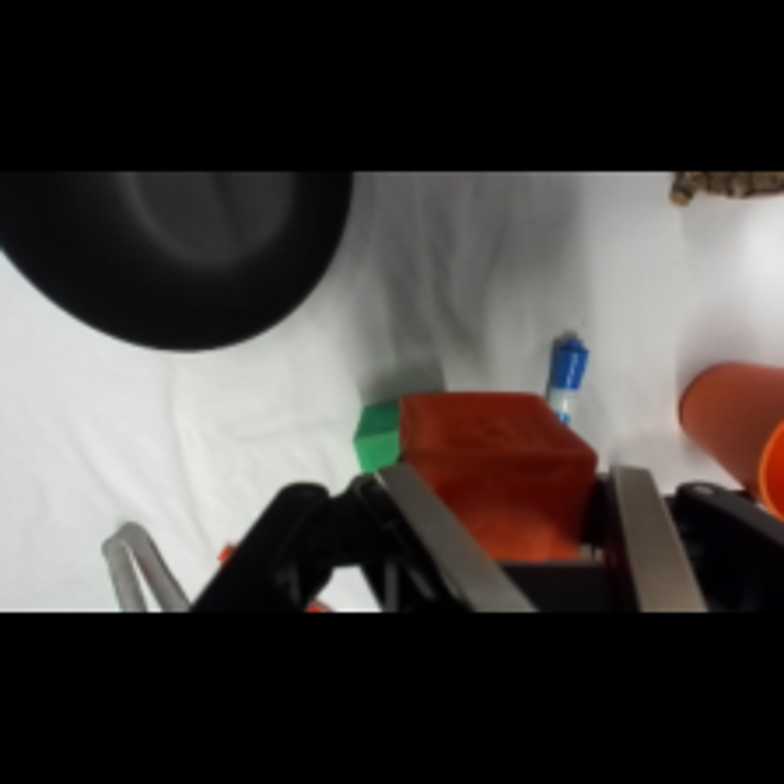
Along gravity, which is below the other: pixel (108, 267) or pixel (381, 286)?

It's pixel (381, 286).

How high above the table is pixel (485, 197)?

Its height is 0.0 cm.

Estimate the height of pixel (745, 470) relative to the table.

Its height is 6.7 cm.

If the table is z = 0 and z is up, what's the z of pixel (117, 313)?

Its height is 5.1 cm.

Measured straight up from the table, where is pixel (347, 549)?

It's 17.6 cm up.

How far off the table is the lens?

The camera is at 26.4 cm.

